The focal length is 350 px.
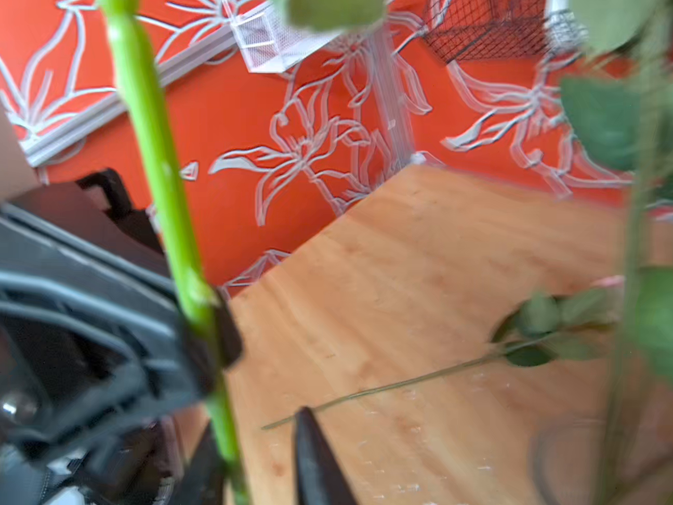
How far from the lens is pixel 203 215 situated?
68.7 cm

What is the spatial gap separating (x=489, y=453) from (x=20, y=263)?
0.461 m

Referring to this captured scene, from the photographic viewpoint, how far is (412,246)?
681 mm

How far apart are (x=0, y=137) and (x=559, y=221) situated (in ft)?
2.268

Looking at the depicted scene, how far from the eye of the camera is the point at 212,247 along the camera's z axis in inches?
28.53

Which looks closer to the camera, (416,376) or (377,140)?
(416,376)

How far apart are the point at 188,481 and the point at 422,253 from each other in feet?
2.037

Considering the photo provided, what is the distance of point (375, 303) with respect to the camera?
60.8 centimetres

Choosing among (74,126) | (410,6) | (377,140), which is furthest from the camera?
(377,140)

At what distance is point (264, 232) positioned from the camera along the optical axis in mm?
786

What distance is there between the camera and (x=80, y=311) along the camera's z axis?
6.3cm

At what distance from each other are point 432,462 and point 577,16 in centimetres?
39.8

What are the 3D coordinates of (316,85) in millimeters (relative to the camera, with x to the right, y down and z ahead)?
(-47, -336, 734)

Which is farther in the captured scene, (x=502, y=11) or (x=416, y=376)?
(x=502, y=11)

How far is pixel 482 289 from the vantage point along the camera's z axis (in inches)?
22.49

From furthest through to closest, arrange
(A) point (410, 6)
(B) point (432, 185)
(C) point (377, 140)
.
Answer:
(C) point (377, 140)
(B) point (432, 185)
(A) point (410, 6)

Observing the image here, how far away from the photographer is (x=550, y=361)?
1.556 feet

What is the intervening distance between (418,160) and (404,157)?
3.5 centimetres

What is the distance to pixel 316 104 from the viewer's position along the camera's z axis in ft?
2.459

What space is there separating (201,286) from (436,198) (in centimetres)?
74.5

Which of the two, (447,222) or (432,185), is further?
(432,185)

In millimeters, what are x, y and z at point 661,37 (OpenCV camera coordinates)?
(122, -78, 160)

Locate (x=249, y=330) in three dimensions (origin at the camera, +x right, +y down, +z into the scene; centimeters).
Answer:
(-16.8, 13.6, 64.7)
